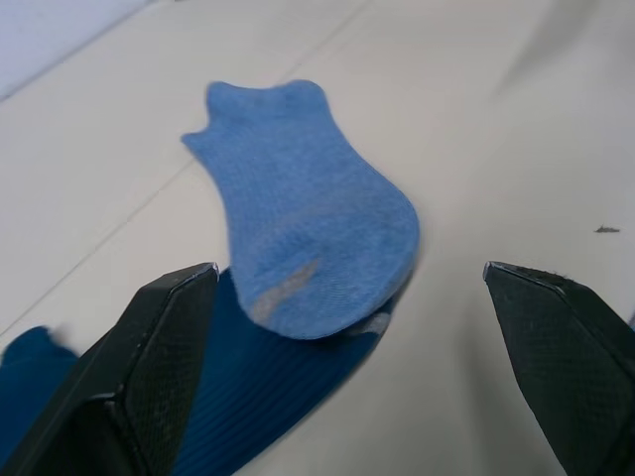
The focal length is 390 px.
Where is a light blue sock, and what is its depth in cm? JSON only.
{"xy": [324, 232], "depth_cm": 16.7}
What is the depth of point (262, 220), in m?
0.191
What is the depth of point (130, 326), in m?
0.066
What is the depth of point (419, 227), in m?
0.159
